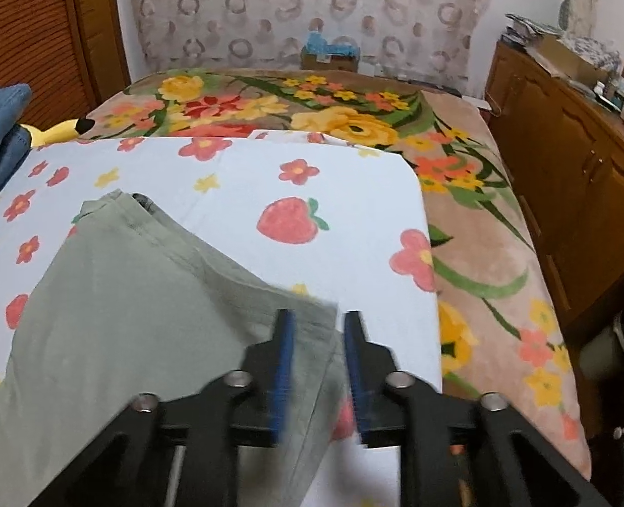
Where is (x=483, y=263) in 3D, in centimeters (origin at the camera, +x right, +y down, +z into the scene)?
(29.0, 1.8, 48.5)

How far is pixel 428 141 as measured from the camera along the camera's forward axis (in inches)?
30.96

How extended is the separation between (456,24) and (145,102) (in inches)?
64.48

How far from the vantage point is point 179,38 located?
60.18 inches

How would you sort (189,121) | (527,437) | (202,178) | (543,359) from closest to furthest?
(527,437) → (202,178) → (543,359) → (189,121)

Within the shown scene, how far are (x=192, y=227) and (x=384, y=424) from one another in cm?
18.8

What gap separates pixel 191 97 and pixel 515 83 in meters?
1.54

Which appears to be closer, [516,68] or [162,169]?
[162,169]

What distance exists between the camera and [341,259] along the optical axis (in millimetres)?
193

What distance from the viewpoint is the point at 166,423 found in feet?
0.20

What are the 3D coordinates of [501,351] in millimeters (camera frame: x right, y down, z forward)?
(265, 140, 376)

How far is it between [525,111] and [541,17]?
30.37 inches

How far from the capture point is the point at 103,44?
3.212 feet

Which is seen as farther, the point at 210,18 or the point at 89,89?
the point at 210,18

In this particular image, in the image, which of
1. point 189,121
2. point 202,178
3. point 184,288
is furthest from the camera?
point 189,121

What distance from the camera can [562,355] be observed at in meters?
0.36

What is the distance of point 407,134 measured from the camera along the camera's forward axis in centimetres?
81.1

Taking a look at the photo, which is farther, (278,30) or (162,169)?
(278,30)

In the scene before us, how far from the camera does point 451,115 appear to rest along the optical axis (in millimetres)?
975

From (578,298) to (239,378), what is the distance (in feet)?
4.28

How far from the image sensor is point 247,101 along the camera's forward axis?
918 millimetres

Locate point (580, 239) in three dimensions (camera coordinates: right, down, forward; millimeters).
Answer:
(1007, -46, 878)

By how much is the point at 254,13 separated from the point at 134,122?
1175 mm
